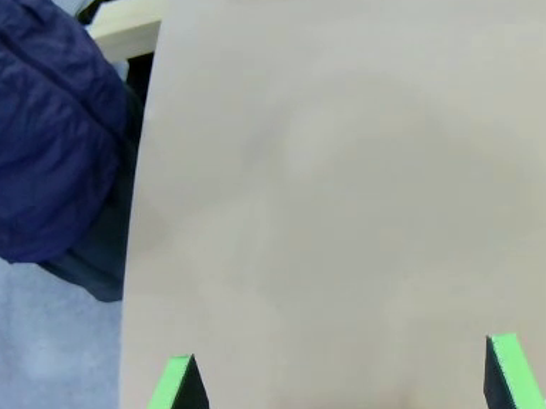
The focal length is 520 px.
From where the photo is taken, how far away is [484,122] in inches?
18.64

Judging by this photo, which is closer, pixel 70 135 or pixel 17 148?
pixel 17 148

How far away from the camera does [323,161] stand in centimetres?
50.2

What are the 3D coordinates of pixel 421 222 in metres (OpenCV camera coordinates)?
(0.134, 0.016, 0.455)

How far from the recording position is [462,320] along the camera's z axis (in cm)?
41.5

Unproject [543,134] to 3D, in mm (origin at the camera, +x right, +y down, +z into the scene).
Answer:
(262, -71, 453)

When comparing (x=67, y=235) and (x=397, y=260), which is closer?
(x=397, y=260)

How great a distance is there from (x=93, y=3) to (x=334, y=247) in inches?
74.54

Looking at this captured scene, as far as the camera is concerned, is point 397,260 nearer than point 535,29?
Yes

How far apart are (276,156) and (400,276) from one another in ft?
0.564

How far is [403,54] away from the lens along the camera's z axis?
52.4 centimetres

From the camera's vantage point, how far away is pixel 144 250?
51.9 centimetres

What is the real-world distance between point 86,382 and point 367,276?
1384mm

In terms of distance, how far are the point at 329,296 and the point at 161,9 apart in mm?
1384

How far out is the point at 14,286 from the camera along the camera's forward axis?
172.7 centimetres

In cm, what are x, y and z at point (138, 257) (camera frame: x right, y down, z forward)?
(-13.9, 5.4, 51.9)

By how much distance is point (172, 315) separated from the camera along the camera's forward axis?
19.13 inches

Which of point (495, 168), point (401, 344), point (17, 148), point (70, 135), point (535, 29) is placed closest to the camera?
point (401, 344)

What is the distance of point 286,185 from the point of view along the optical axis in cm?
50.3

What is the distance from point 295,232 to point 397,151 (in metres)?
0.126

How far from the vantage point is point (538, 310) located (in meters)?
0.399

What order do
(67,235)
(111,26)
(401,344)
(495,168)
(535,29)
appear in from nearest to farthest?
(401,344) → (495,168) → (535,29) → (67,235) → (111,26)

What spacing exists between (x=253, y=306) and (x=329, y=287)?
0.235 ft
